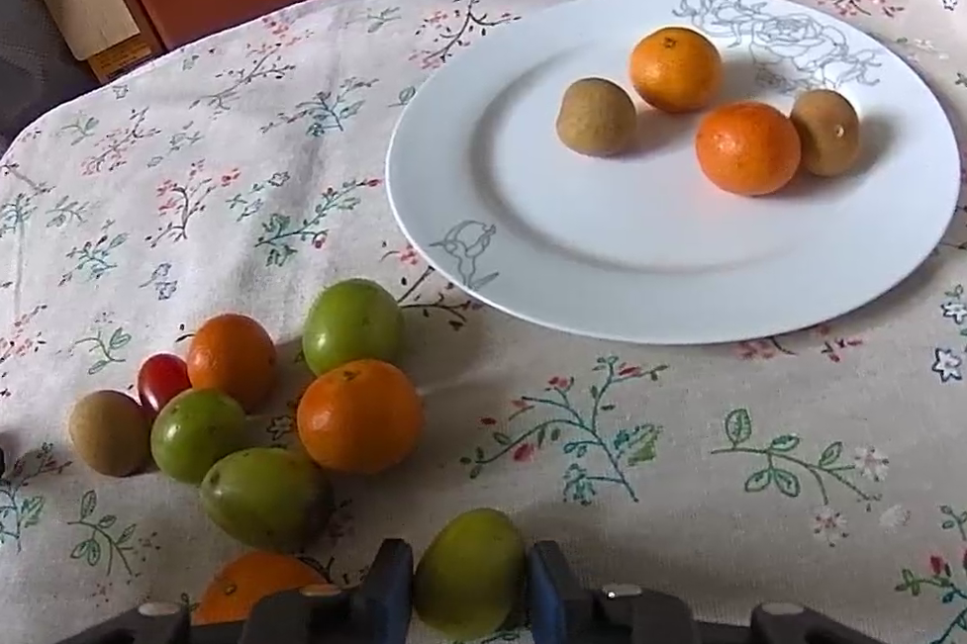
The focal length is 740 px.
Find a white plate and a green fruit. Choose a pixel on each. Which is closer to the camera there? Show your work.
White plate: pixel (636, 248), depth ≈ 22.1 cm
Green fruit: pixel (268, 499), depth ≈ 17.9 cm
Comparison: 17.9 < 22.1
Closer: green fruit
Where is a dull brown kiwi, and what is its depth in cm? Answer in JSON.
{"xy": [823, 119], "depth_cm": 20.4}
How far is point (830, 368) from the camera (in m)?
0.18
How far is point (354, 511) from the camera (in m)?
0.20
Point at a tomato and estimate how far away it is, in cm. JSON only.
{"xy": [164, 374], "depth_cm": 22.6}
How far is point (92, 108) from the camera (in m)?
0.41
